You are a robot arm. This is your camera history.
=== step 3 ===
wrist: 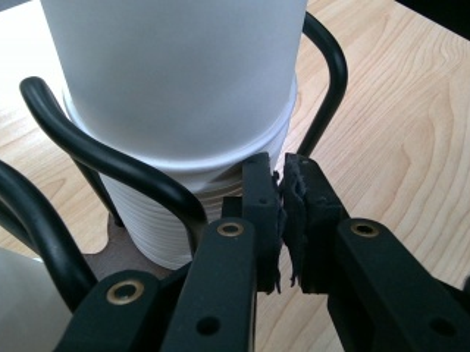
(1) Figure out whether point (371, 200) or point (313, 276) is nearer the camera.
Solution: point (313, 276)
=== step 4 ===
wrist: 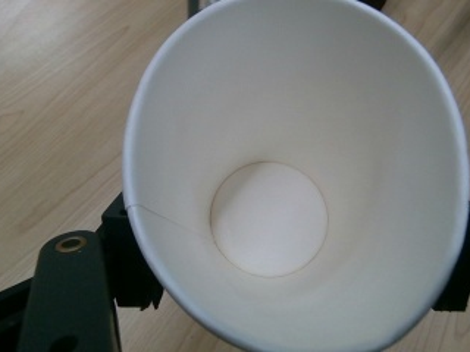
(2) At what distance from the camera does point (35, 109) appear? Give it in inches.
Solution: 7.9
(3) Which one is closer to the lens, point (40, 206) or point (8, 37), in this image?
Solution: point (40, 206)
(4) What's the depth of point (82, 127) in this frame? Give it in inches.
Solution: 7.8
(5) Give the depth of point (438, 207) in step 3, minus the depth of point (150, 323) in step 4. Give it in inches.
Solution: 2.7
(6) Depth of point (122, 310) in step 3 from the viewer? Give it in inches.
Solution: 2.1
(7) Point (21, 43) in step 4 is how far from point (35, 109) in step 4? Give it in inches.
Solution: 2.2
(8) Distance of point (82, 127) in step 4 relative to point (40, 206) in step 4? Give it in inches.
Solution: 2.1
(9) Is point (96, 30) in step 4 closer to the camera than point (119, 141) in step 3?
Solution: Nope.
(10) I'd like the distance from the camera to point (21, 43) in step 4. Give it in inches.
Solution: 8.6
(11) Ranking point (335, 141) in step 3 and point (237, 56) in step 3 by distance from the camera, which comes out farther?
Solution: point (335, 141) in step 3
